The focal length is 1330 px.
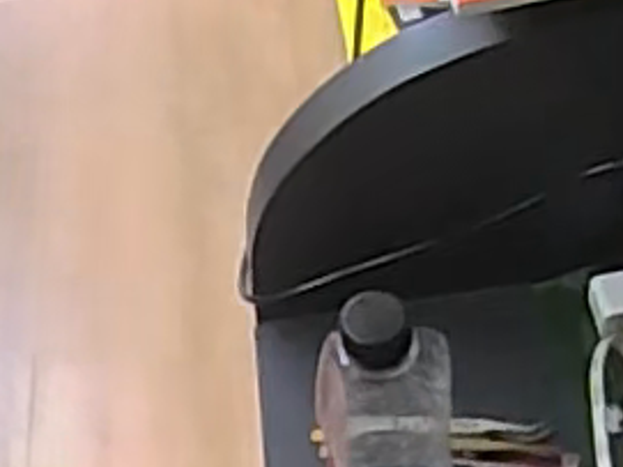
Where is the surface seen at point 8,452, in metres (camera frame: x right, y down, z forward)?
(-0.370, 0.268, 1.703)

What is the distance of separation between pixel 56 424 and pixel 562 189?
1139 mm

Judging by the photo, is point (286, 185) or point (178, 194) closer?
point (286, 185)

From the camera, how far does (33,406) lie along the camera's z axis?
1.737 m

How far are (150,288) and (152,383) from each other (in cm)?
18.0

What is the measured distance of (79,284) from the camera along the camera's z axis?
6.186 feet

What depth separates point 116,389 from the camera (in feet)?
5.675

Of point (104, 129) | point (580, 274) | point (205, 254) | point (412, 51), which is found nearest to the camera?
point (412, 51)

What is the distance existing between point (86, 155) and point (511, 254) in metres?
1.405

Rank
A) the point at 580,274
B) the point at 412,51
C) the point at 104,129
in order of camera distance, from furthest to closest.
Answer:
the point at 104,129
the point at 580,274
the point at 412,51

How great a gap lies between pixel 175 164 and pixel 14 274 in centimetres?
30.5

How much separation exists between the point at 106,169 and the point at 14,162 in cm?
13.3

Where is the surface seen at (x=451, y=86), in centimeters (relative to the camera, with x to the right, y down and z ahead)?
(6.9, -7.2, 65.1)

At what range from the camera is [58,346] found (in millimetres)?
1802

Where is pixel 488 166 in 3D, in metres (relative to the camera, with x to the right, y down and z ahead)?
(0.091, -0.034, 0.682)

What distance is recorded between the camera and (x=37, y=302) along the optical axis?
1860 mm

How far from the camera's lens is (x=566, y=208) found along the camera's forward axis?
692 millimetres

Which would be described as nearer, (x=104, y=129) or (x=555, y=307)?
(x=555, y=307)

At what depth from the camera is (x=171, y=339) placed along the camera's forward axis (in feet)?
5.859

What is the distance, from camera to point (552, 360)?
784mm

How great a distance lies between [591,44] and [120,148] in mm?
1506

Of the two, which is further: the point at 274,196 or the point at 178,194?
the point at 178,194

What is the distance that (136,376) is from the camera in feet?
5.733
